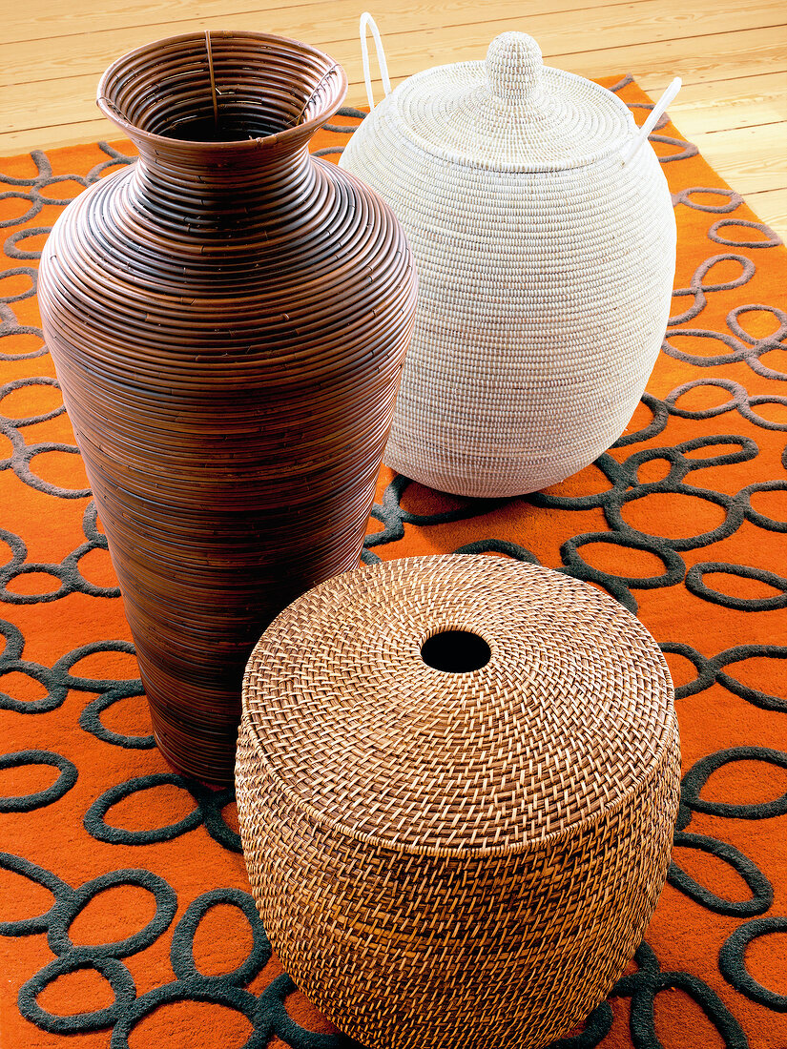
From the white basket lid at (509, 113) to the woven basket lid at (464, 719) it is 0.9 m.
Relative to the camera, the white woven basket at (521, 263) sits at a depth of 2.0 m.
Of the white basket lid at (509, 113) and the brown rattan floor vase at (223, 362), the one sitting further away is the white basket lid.
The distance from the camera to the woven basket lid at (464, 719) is 1.5 m.
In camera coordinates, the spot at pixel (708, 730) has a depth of 2.0 m.
